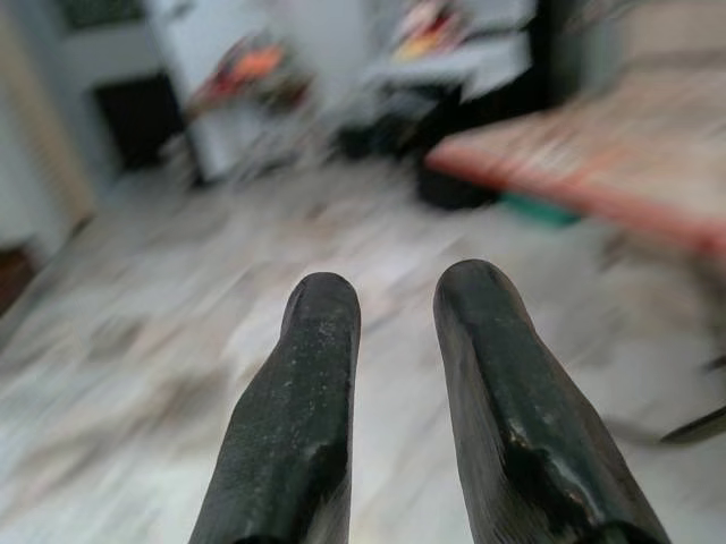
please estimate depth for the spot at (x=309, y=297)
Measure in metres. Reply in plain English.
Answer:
About 0.089m from the camera.
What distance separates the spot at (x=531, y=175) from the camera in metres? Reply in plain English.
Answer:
Somewhere near 0.674m.
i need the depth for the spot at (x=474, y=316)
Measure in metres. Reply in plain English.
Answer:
Maybe 0.078m.
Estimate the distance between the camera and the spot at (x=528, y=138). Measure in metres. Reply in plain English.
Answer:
The depth is 0.839m.
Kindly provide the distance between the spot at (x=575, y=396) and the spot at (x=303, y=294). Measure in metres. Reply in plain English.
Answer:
I'd say 0.053m.
